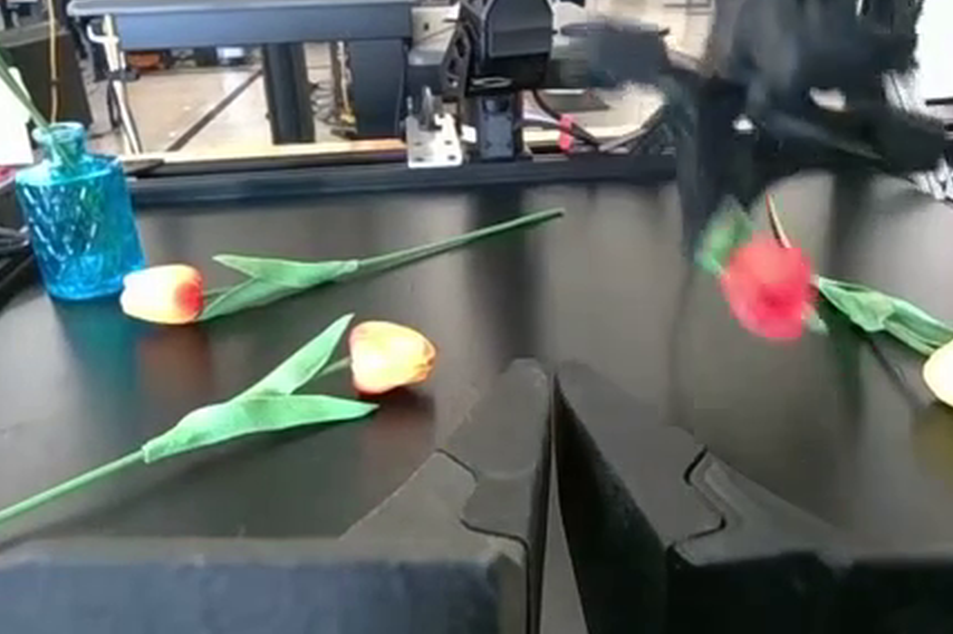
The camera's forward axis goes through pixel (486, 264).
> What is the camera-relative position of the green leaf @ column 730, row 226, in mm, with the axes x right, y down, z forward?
(119, -18, 352)
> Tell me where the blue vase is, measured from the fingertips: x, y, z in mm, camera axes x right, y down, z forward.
(-267, -57, 339)
